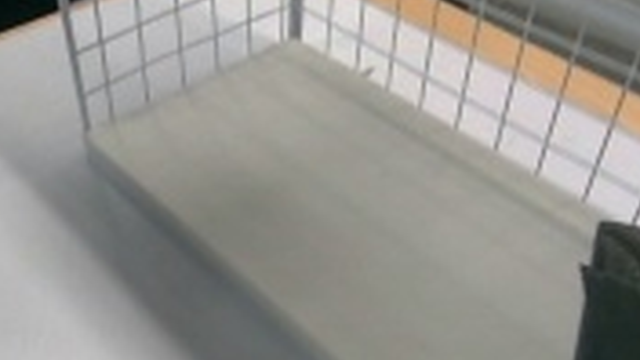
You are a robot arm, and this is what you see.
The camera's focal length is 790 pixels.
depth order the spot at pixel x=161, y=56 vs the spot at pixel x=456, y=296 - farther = spot at pixel x=161, y=56
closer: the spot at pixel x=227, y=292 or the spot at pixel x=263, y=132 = spot at pixel x=227, y=292
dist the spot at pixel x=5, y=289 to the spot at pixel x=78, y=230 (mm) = 48
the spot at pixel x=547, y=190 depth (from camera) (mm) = 395
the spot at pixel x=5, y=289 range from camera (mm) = 356
